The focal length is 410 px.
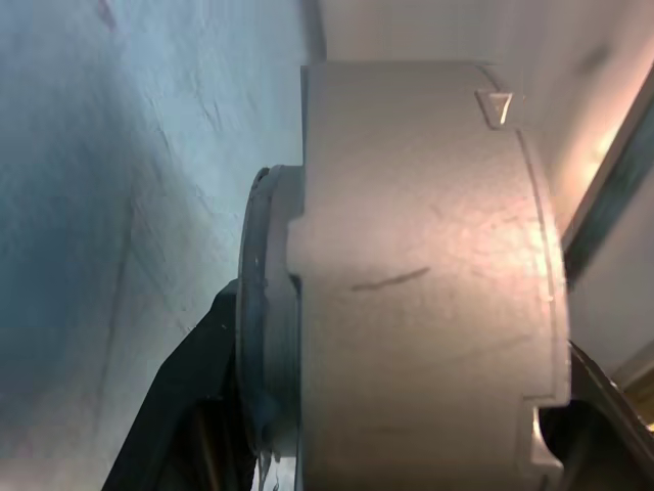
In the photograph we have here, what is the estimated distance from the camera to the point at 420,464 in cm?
5.5

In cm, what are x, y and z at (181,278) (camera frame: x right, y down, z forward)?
(-5.3, 1.2, 14.9)

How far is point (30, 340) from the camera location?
0.08 metres

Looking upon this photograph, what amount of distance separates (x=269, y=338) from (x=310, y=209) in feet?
0.07

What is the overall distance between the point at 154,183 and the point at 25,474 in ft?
0.28

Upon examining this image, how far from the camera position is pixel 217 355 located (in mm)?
67

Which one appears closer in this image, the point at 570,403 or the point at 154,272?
the point at 570,403

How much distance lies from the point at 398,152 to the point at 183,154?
119 mm

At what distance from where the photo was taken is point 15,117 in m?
0.09

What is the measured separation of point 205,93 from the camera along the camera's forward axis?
0.18 m

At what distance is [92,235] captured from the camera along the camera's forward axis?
0.10 m

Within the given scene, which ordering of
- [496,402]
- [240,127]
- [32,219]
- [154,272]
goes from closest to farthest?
[496,402] → [32,219] → [154,272] → [240,127]

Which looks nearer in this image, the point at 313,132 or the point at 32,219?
the point at 313,132

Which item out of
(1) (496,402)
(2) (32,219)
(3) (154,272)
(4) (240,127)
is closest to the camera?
(1) (496,402)

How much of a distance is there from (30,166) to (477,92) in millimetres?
93

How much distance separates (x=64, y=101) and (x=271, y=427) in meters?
0.09

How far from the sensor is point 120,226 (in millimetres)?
117

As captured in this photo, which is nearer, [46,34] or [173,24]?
[46,34]

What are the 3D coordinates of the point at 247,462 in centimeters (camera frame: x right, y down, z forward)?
(-1.3, 3.7, 6.8)

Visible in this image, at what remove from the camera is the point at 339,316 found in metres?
0.05

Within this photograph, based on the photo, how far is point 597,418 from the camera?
0.204 ft

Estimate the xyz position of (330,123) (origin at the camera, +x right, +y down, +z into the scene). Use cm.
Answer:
(0.1, -1.9, 6.3)

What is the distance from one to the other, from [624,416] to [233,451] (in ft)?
0.20
